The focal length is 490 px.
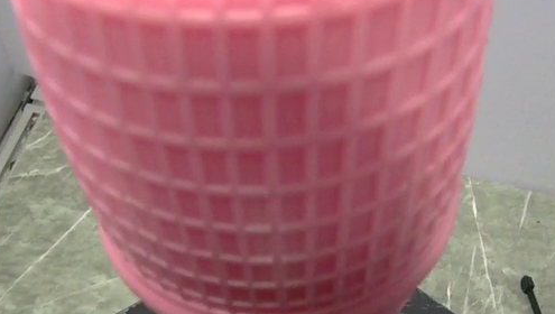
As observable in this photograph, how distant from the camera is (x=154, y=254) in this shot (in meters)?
0.06

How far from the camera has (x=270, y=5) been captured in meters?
0.04

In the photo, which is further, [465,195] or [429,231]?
[465,195]

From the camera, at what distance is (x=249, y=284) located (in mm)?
62

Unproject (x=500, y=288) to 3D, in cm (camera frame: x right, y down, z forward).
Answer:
(27.0, 15.9, 55.1)

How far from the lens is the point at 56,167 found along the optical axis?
1.833ft

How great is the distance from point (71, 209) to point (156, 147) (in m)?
0.53

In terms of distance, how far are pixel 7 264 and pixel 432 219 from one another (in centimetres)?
52.6

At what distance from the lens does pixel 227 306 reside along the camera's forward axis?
0.07 m

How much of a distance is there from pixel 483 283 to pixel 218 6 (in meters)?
0.59

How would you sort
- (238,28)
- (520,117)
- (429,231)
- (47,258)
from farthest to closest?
(520,117) → (47,258) → (429,231) → (238,28)

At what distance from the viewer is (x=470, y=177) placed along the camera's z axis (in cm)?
63.5

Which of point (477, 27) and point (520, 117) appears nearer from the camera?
point (477, 27)

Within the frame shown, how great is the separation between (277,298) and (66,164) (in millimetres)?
550

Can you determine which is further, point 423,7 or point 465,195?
point 465,195

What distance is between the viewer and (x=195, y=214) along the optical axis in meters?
0.06

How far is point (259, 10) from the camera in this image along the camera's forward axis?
43mm

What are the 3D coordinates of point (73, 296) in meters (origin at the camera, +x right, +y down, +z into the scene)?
(-0.199, 0.138, 0.486)

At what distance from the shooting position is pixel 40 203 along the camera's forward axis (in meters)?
0.53

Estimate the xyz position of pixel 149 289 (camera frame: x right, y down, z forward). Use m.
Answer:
(-0.018, 0.019, 0.070)

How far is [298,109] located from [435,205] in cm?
2.7

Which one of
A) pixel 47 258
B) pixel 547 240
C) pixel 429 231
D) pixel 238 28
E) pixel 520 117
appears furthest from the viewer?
pixel 547 240

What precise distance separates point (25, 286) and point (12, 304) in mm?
19
